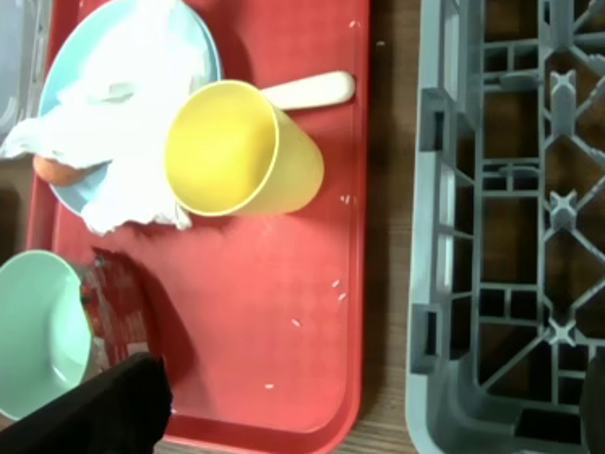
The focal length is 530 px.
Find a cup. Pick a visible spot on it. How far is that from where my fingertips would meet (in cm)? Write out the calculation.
Where the fingertips would meet: pixel (370, 381), depth ≈ 9.5 cm
Cup: pixel (244, 167), depth ≈ 34.7 cm
Ahead = object depth − fingertip depth = 34.7 − 9.5 = 25.2 cm
Right of the fingertips ≈ -8.4 cm
Down from the fingertips ≈ -4.8 cm
Distance = √(ahead² + right² + down²) = √(25.2² + (-8.4)² + (-4.8)²) = 27.0 cm
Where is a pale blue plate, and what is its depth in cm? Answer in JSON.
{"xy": [111, 13], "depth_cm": 42.8}
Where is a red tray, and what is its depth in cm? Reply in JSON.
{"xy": [255, 297], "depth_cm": 36.3}
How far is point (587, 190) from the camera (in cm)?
29.7
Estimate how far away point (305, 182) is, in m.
0.33
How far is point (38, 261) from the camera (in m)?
0.39
